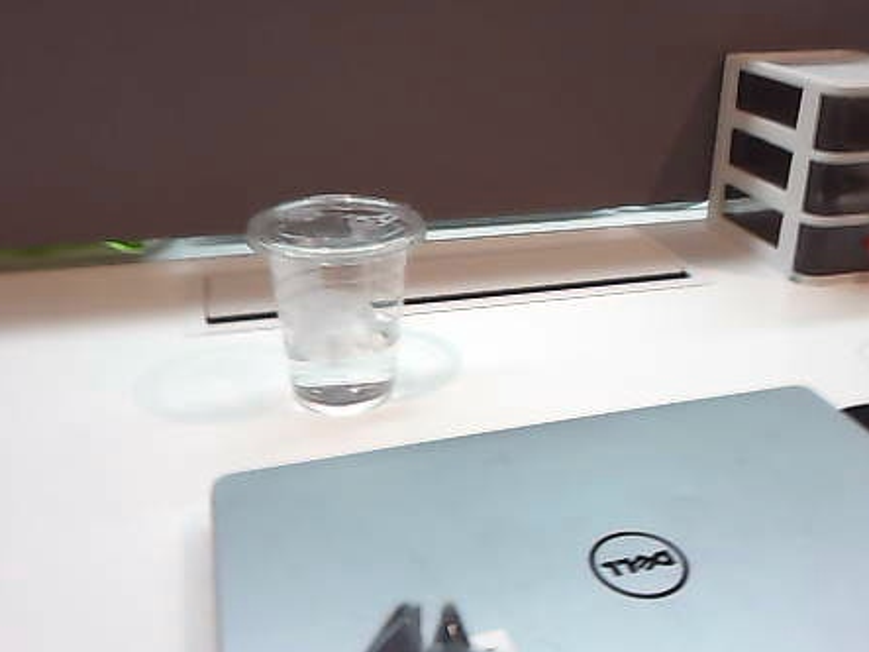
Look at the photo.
Operator: The cup sideways from the fingers: how far in inches? Round it. Just the number. Positive means left.
Robot: 3
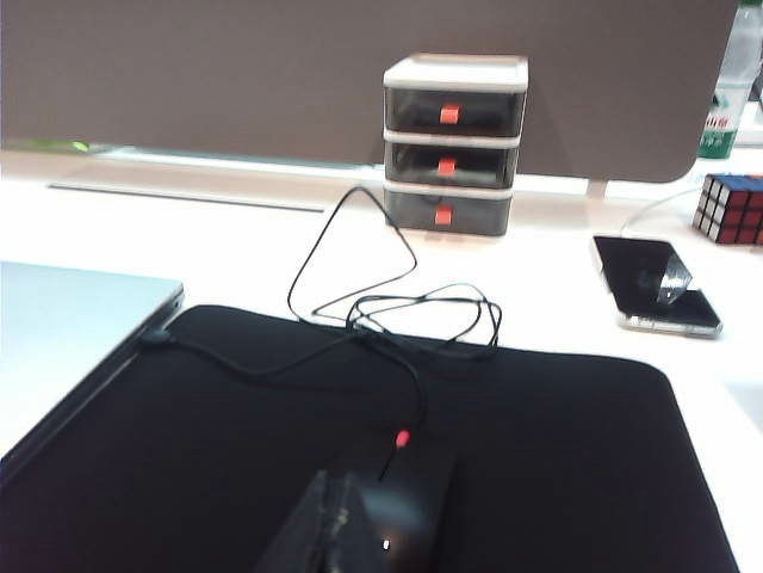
Operator: The silver laptop sideways from the fingers: how far in inches? Round it. Just the number. Positive means left.
Robot: 9
